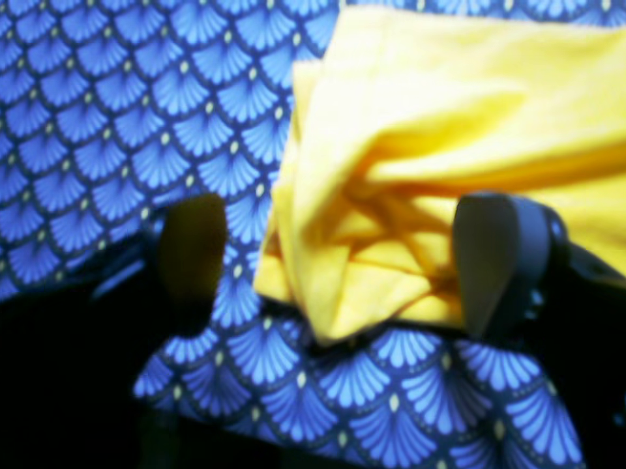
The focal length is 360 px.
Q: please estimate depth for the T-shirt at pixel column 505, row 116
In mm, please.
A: 127mm
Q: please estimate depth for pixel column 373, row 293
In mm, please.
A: 137mm
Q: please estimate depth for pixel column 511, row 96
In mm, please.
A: 128mm
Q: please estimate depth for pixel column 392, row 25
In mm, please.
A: 145mm
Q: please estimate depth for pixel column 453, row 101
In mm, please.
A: 128mm
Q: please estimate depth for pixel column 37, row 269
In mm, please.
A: 199mm
